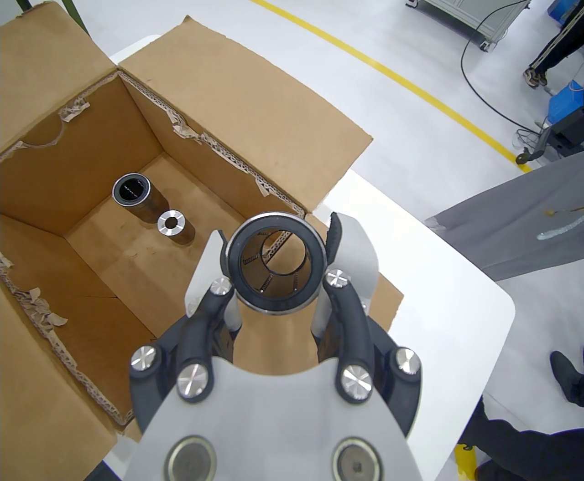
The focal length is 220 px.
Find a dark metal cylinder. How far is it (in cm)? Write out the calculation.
Position in the image: (140, 204)
Edges: (128, 210), (152, 184)
Span in pixels = √((152 − 128)² + (210 − 184)²) = 35 px
Real span ≈ 4.7 cm
Distance = focal length × real span ÷ span in pixels = 220 × 4.7 ÷ 35 = 29.5 cm
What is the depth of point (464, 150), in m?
1.312
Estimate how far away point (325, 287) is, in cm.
8.4
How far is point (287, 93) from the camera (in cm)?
24.2
